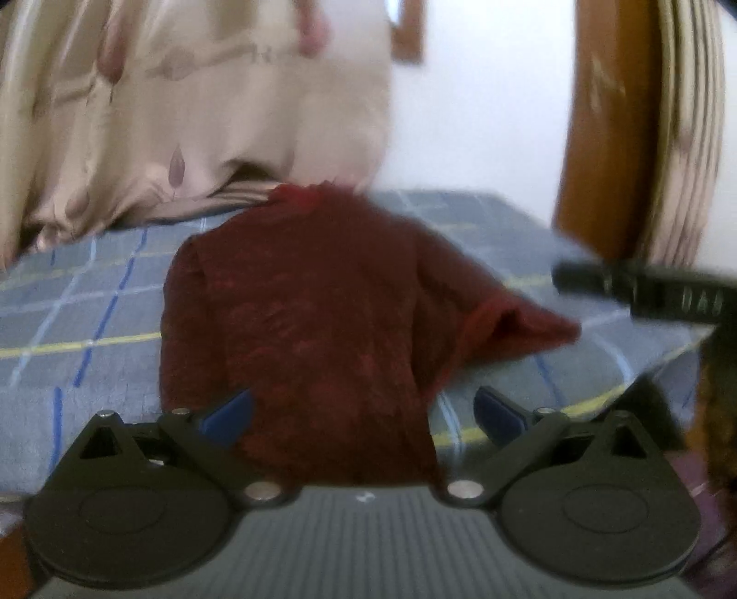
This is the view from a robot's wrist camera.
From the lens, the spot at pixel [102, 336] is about 27.1cm away.
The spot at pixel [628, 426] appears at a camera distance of 7.0cm.
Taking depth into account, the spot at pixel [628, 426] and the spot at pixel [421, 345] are 17.9cm apart.
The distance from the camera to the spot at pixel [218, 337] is 25.7cm.
